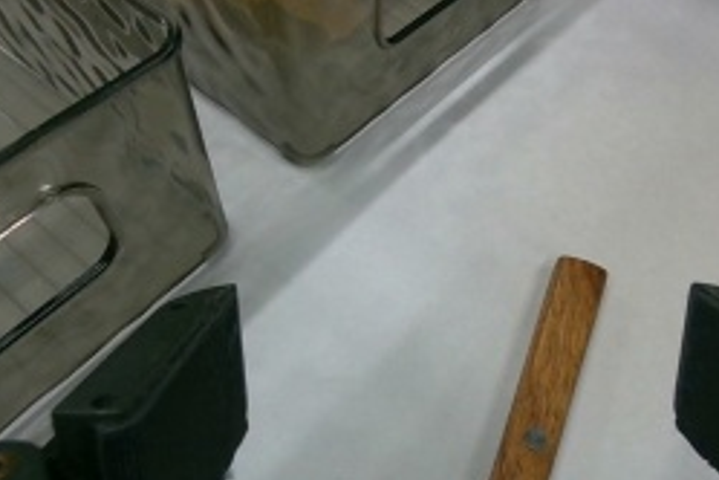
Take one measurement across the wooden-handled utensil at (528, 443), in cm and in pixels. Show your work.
Real size ~ 1.4 cm
Edges: (504, 436), (556, 452)
Size in the image = sqrt((556 - 504)**2 + (452 - 436)**2) = 54 px
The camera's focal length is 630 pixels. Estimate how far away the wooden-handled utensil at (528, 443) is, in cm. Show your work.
Distance from the camera = focal length * real size / size in the image = 630 * 1.4 / 54 = 16.3 cm
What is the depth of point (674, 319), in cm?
19.6
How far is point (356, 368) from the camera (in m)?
0.180
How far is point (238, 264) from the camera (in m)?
0.194
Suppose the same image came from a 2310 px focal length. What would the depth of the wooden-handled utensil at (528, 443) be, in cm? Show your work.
Distance from the camera = focal length * real size / size in the image = 2310 * 1.4 / 54 = 59.9 cm
